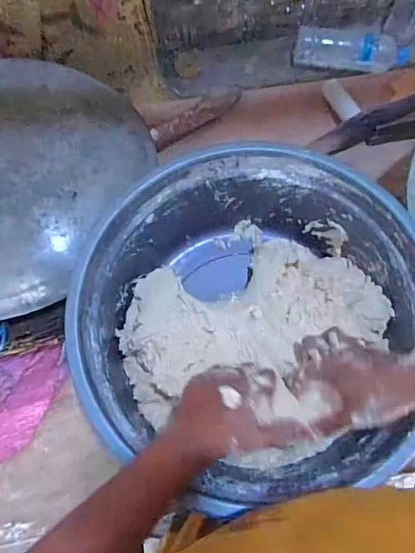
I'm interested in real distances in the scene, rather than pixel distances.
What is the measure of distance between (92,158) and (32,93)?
0.467ft

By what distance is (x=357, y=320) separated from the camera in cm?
56.1

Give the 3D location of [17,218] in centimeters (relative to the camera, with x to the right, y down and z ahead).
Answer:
(-23.8, -7.3, 55.4)

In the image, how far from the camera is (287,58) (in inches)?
35.86

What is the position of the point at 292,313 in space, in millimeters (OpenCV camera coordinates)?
(107, 46, 562)

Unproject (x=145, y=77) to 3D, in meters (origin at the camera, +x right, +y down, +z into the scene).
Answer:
(-0.113, -0.364, 0.805)

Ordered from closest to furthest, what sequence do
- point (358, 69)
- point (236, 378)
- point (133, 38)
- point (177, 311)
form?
point (236, 378) < point (177, 311) < point (133, 38) < point (358, 69)

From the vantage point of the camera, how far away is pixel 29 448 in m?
0.614

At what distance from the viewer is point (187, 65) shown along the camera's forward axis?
2.892ft

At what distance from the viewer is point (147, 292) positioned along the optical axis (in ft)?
1.958

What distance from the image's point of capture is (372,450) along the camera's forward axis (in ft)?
1.581

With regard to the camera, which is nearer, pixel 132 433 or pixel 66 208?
pixel 132 433

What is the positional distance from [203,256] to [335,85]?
0.370 m

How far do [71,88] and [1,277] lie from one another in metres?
0.302

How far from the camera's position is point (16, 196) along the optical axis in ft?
1.846

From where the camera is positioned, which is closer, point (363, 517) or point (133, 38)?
point (363, 517)

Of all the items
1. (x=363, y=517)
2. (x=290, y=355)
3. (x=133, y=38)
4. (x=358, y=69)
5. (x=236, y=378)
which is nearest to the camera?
(x=363, y=517)

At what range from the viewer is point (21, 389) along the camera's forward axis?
60.5 centimetres

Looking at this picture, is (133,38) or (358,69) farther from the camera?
(358,69)

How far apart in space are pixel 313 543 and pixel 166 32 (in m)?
0.890

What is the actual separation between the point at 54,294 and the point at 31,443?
0.218 meters

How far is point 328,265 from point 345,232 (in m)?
0.054

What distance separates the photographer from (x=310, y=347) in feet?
1.583
